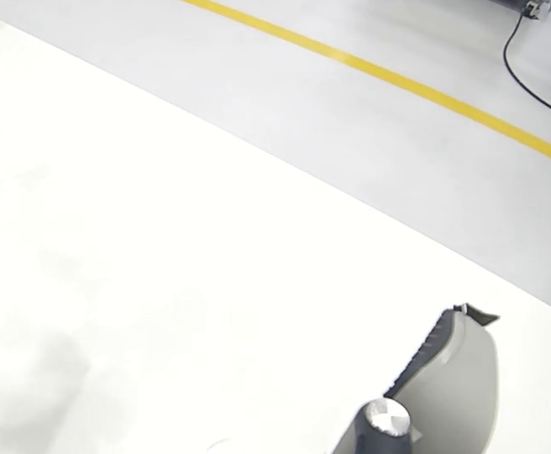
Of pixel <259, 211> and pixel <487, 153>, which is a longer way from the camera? pixel <487, 153>
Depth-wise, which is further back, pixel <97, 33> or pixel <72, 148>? pixel <97, 33>
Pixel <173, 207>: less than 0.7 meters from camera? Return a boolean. true
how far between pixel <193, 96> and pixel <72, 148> 1.29 meters
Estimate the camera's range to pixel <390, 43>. 2.19 meters
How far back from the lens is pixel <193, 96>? 1.65 meters
